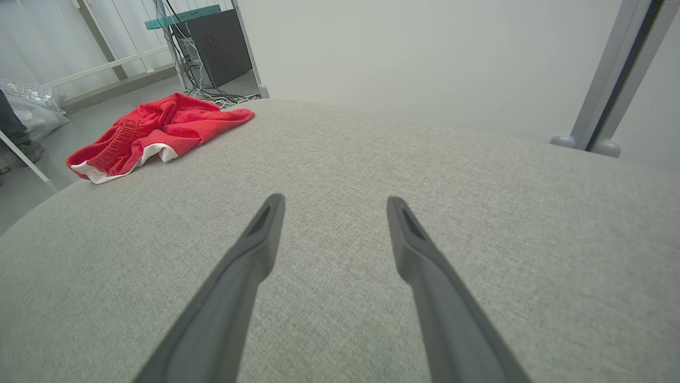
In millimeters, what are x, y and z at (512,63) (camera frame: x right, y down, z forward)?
(331, -234, 477)

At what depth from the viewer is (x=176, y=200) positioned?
0.887 ft

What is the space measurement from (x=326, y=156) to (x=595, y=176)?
25.4cm

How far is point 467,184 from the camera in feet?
0.741

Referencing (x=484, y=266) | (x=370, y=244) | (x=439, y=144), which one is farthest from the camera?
(x=439, y=144)

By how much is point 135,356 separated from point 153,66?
10.314 feet

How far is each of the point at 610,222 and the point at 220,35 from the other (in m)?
2.237

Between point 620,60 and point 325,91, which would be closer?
point 620,60

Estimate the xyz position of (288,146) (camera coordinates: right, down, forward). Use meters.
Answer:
(-0.061, -0.053, 0.329)

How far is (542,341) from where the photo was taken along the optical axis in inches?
4.91

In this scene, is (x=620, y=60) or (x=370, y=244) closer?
(x=370, y=244)

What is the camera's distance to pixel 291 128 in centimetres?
37.5

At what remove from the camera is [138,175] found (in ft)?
1.100

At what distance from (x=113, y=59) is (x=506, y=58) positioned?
3.102 meters

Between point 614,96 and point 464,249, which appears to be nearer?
point 464,249

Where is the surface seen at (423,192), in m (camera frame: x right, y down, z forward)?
(0.074, 0.004, 0.223)

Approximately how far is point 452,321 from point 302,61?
0.896m

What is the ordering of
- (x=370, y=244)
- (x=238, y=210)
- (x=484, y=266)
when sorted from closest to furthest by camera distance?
(x=484, y=266)
(x=370, y=244)
(x=238, y=210)

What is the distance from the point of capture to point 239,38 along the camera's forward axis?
6.394 feet

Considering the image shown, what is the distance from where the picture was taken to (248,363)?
0.140 meters

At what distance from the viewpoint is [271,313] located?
15.9 centimetres

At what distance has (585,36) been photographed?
1.291 ft

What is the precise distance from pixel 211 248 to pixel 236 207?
1.85 inches
